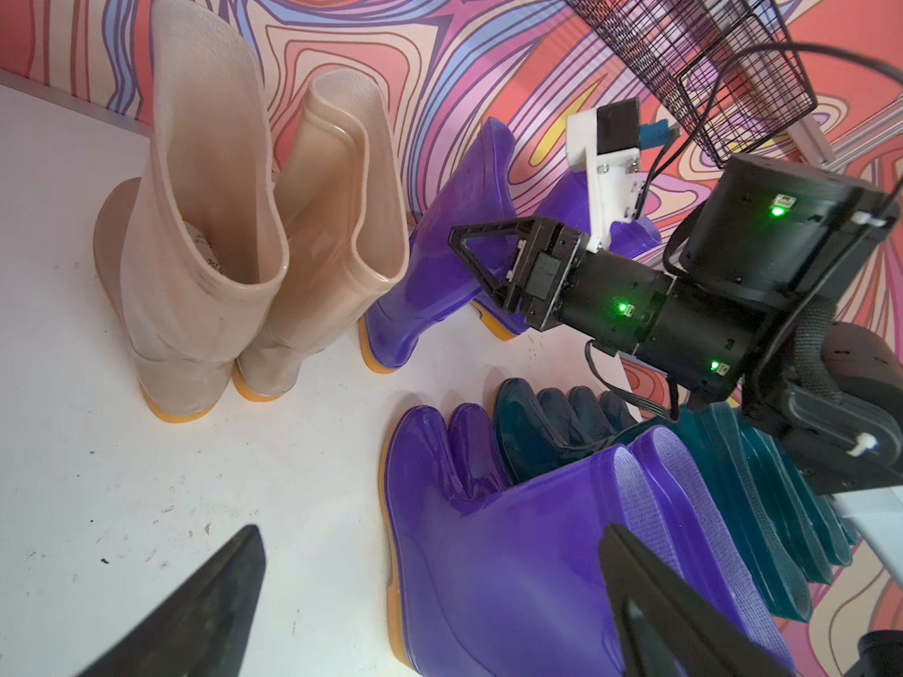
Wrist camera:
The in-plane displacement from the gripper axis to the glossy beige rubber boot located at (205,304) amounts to 9.9cm to the left and 2.3cm up.
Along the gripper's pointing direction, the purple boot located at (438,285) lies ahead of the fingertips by 27.7cm.
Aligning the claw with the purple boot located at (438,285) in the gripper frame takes 0.7cm to the right and 3.7cm down.
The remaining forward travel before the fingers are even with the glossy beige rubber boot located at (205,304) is 9.2cm.
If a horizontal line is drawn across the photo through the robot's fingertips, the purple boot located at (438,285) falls above it.
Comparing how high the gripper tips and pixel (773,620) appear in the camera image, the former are higher.
